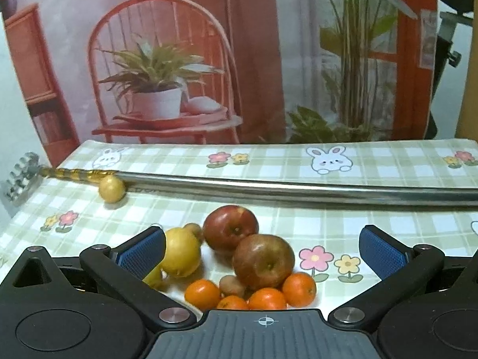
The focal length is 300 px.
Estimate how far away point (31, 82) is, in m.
0.705
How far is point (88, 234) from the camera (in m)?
0.395
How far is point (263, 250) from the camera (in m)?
0.294
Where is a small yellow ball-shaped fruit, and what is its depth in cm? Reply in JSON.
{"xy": [112, 189], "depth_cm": 43.6}
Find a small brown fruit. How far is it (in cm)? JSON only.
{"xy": [232, 283], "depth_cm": 29.7}
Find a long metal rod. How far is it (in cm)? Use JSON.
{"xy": [316, 190], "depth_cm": 41.0}
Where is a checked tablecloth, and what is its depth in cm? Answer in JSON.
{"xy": [396, 166], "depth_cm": 47.8}
